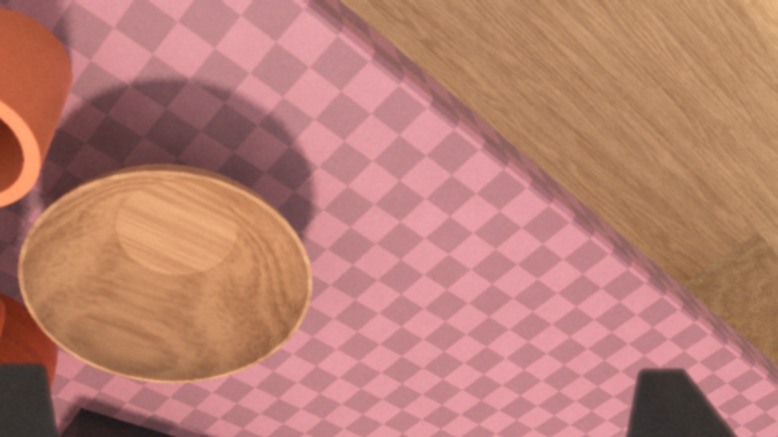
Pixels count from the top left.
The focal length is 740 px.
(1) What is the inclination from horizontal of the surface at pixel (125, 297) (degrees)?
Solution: 46 degrees
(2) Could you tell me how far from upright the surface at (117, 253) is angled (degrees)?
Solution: 50 degrees
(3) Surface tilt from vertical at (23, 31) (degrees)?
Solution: 0 degrees
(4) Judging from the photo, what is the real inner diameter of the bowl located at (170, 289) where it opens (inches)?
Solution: 4.0 in
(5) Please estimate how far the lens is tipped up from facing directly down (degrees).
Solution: 39 degrees
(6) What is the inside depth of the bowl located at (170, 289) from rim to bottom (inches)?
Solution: 1.4 in
